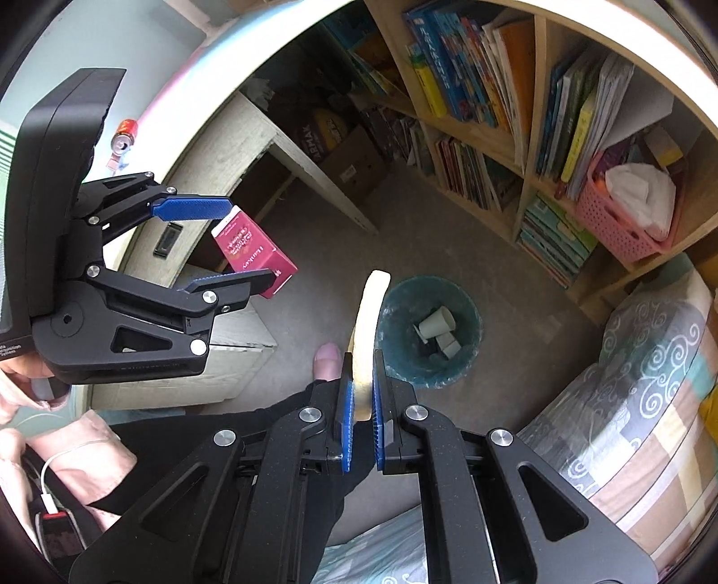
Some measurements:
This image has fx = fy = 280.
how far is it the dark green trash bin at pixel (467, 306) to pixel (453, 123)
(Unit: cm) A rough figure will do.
42 cm
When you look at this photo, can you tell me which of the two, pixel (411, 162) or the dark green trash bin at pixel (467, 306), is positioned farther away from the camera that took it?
pixel (411, 162)
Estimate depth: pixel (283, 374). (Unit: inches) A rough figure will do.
39 in
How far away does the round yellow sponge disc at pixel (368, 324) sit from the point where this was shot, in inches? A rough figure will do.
4 in
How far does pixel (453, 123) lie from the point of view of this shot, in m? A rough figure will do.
0.51 m
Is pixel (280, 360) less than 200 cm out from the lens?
yes
